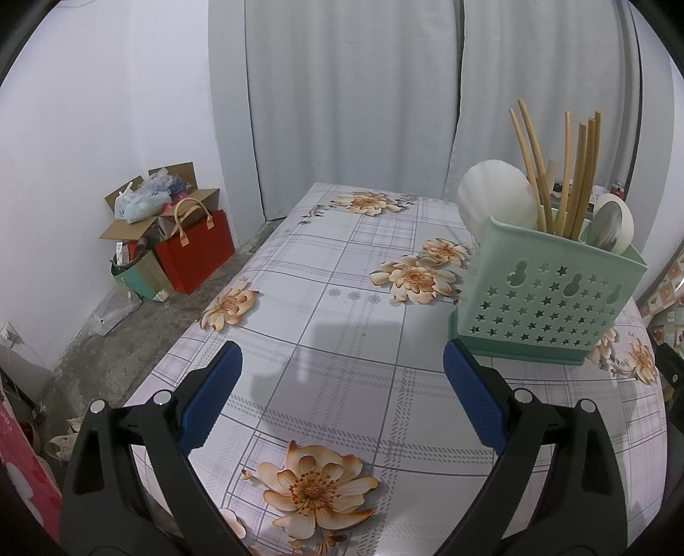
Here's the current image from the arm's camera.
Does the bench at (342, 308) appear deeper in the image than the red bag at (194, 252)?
No
